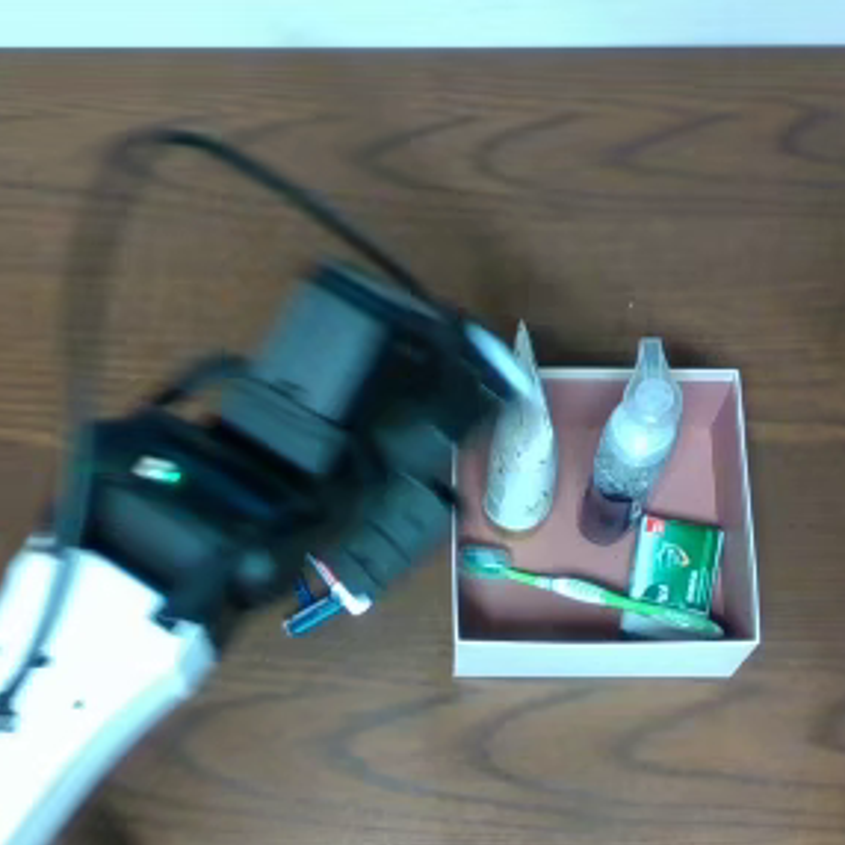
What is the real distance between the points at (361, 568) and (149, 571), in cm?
19.7
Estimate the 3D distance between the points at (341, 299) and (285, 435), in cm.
5.5
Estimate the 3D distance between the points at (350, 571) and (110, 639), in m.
0.209
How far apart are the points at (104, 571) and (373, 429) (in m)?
0.133
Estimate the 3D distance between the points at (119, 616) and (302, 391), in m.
0.113
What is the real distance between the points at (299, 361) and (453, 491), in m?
0.163
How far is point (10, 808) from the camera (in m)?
0.422
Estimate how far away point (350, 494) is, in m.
0.565
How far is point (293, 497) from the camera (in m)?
0.479
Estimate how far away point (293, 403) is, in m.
0.502
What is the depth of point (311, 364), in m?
0.498
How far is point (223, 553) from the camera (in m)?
0.450
